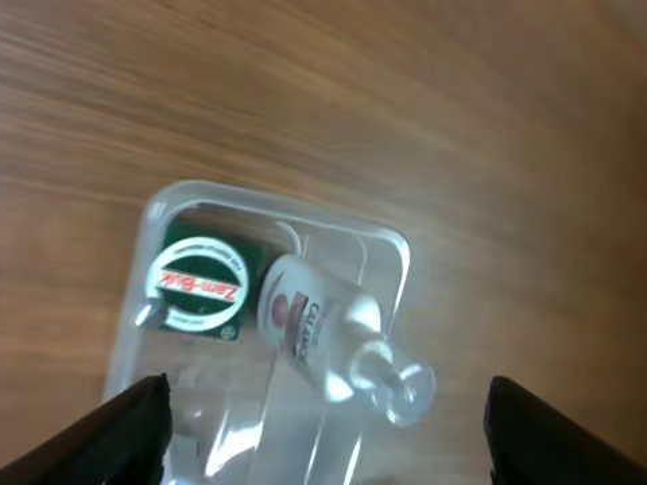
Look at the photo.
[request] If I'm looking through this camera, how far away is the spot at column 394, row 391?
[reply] Close to 18.8 cm.
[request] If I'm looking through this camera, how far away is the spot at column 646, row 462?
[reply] Close to 65.8 cm.
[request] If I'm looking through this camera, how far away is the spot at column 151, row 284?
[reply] Close to 24.2 cm.
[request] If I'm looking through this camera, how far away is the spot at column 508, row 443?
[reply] Close to 8.4 cm.
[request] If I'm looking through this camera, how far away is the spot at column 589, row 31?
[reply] Close to 40.3 cm.
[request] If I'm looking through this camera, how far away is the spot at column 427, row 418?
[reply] Close to 41.2 cm.
